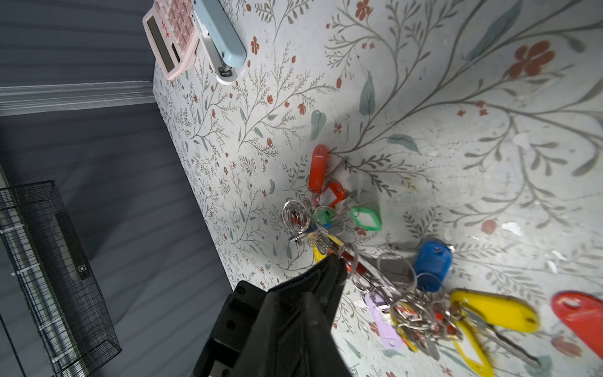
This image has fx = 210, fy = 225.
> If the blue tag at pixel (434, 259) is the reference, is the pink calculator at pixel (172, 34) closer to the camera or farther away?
farther
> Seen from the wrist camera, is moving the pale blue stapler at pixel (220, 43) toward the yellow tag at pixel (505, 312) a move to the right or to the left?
right
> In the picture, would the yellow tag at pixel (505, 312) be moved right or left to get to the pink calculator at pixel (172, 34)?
left
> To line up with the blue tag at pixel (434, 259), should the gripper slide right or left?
right
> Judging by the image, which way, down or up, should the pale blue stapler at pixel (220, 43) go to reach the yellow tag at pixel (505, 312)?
down
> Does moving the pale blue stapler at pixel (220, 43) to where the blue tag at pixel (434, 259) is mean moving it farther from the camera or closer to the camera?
closer
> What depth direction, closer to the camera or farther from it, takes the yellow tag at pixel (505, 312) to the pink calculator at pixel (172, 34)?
farther
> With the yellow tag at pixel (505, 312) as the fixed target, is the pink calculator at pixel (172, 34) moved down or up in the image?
down
